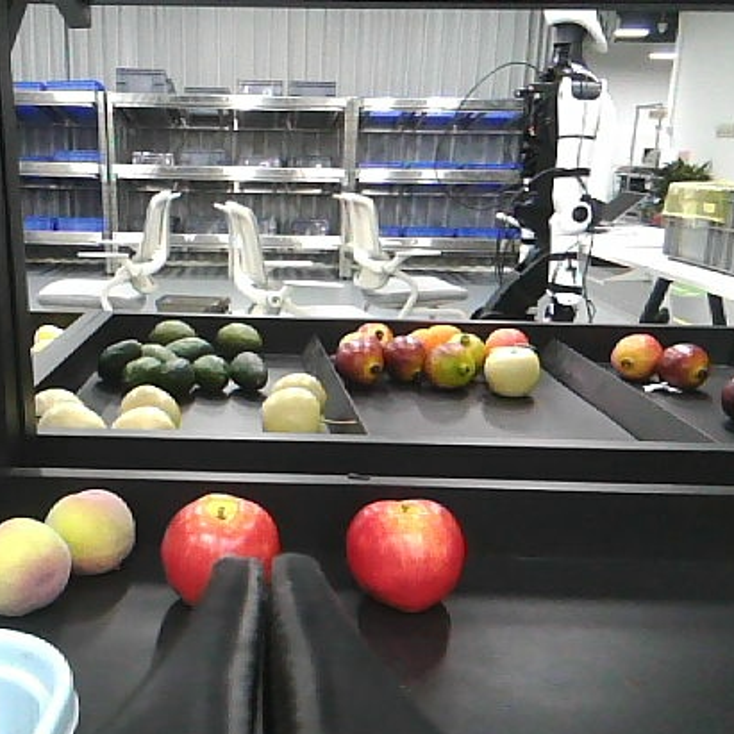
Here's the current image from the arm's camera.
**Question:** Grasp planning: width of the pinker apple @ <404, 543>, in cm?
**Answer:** 10

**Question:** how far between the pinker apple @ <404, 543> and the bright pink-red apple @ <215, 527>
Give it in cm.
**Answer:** 15

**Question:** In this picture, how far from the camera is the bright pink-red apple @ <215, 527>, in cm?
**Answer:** 70

